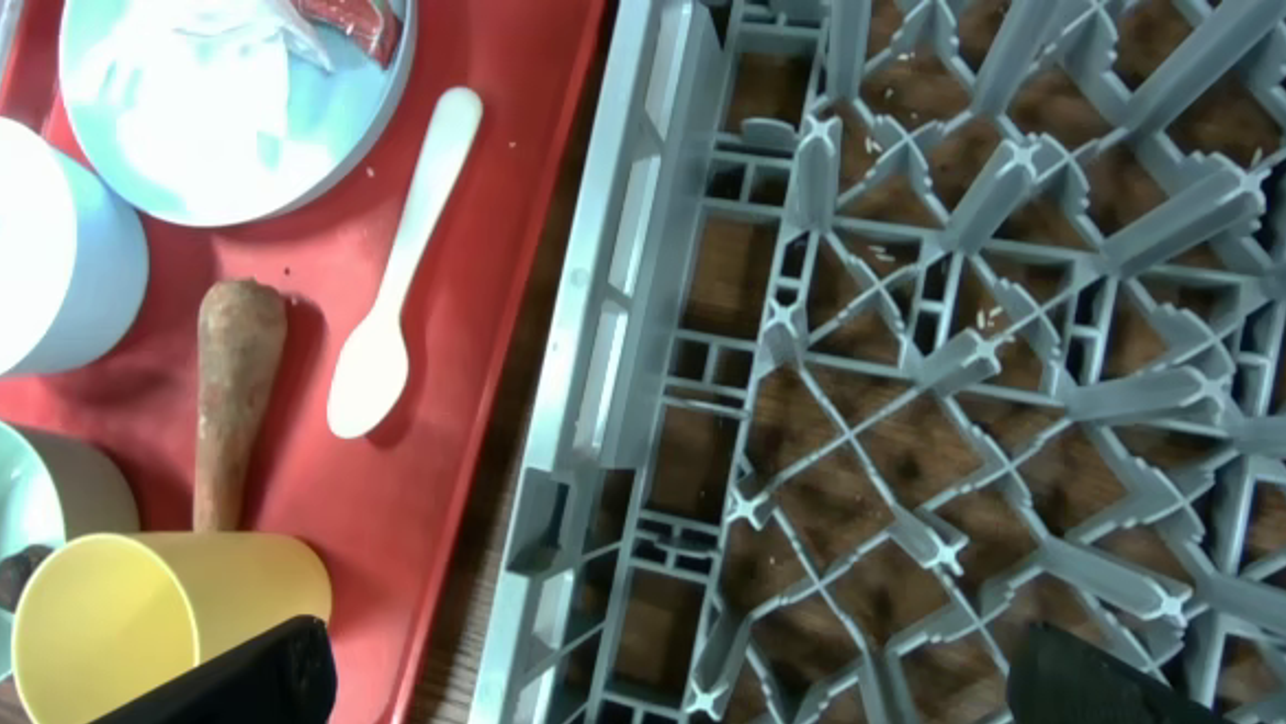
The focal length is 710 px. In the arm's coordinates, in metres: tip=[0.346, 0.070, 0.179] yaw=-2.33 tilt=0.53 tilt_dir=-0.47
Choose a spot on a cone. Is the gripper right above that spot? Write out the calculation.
Cone: at (242, 406)
Spot straight below the gripper: (750, 522)
Gap right in the image: about -0.216 m
Gap up in the image: about 0.045 m
Image right, in the arm's axes = (cos(yaw), sin(yaw)) = (cos(-2.33), sin(-2.33)) = (-0.688, -0.725)
Image up, in the arm's axes = (-sin(yaw), cos(yaw)) = (0.725, -0.688)
Move = gap right * image right + gap up * image up = -0.216 * (-0.688, -0.725) + 0.045 * (0.725, -0.688) = (0.181, 0.126) m
Target = tip + move = (0.346, 0.070) + (0.181, 0.126) = (0.527, 0.196) m
Length of the move = sqrt(0.181^2 + 0.126^2) = 0.221 m
Lined up (within 0.02 m)? 0.221 >= 0.02, so no
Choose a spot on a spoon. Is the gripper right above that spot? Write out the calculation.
Spoon: at (404, 264)
Spot straight below the gripper: (750, 522)
Gap right in the image: about -0.149 m
Gap up in the image: about 0.106 m
Image right, in the arm's axes = (cos(yaw), sin(yaw)) = (cos(-2.33), sin(-2.33)) = (-0.688, -0.725)
Image up, in the arm's axes = (-sin(yaw), cos(yaw)) = (0.725, -0.688)
Move = gap right * image right + gap up * image up = -0.149 * (-0.688, -0.725) + 0.106 * (0.725, -0.688) = (0.179, 0.035) m
Target = tip + move = (0.346, 0.070) + (0.179, 0.035) = (0.525, 0.105) m
Length of the move = sqrt(0.179^2 + 0.035^2) = 0.182 m
Lined up (within 0.02 m)? 0.182 >= 0.02, so no
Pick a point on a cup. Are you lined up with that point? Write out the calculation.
Cup: at (154, 626)
Spot straight below the gripper: (750, 522)
Gap right in the image: about -0.227 m
Gap up in the image: about -0.041 m
Image right, in the arm's axes = (cos(yaw), sin(yaw)) = (cos(-2.33), sin(-2.33)) = (-0.688, -0.725)
Image up, in the arm's axes = (-sin(yaw), cos(yaw)) = (0.725, -0.688)
Move = gap right * image right + gap up * image up = -0.227 * (-0.688, -0.725) + (-0.041) * (0.725, -0.688) = (0.126, 0.193) m
Target = tip + move = (0.346, 0.070) + (0.126, 0.193) = (0.472, 0.263) m
Length of the move = sqrt(0.126^2 + 0.193^2) = 0.230 m
Lined up (within 0.02 m)? 0.230 >= 0.02, so no
